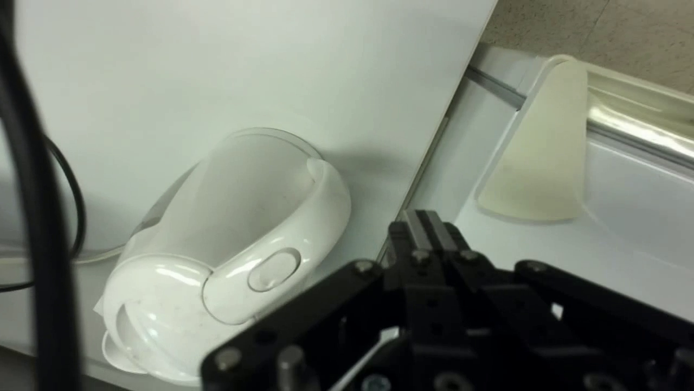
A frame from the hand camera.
### Compare the depth of the point at (183, 70) and the point at (618, 139). Which is farther?
Of the point at (183, 70) and the point at (618, 139), the camera is farther from the point at (183, 70).

### the depth at the white electric kettle seen at (223, 200)?
The scene depth at the white electric kettle seen at (223, 200) is 27.8 centimetres.

### Work out how far the point at (405, 297) is from the camera's viewpoint.
The estimated depth of the point at (405, 297) from the camera is 10.3 centimetres.

